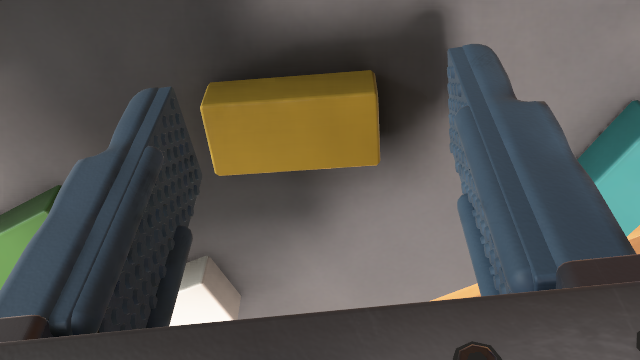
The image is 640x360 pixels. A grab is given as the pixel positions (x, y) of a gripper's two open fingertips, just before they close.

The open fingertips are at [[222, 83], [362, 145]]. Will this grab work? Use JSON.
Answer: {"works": false, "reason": "too_narrow"}

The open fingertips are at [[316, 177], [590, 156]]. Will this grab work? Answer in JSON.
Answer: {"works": false, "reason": "misses"}

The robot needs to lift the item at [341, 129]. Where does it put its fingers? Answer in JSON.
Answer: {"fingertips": [[286, 42], [301, 178]]}

